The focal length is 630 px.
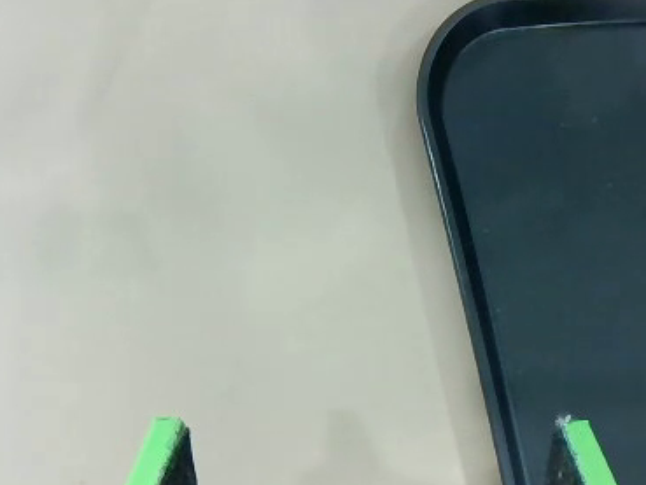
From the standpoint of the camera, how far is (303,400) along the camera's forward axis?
259mm

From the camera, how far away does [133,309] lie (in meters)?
0.257

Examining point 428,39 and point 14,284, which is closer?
point 14,284

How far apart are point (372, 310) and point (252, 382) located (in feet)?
0.193

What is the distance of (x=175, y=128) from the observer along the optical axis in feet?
0.882

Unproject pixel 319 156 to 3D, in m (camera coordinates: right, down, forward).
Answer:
(-0.002, -0.037, 0.273)

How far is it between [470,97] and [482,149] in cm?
2.6

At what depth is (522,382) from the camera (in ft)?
0.869

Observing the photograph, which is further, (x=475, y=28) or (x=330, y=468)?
(x=475, y=28)

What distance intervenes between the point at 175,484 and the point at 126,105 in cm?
19.2

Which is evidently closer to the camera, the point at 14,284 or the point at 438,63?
the point at 14,284

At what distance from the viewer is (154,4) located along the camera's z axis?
0.904 feet

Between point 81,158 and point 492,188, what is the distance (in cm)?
18.4

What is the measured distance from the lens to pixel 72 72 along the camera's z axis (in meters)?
0.268

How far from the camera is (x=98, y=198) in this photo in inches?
10.30

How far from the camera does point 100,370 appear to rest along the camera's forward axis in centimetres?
25.2

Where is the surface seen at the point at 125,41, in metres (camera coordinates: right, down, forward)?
(-0.092, -0.093, 0.272)

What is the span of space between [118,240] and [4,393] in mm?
85

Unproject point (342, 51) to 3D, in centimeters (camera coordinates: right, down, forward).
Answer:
(0.8, -8.8, 28.1)

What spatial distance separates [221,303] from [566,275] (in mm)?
155

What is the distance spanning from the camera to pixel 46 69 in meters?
0.267
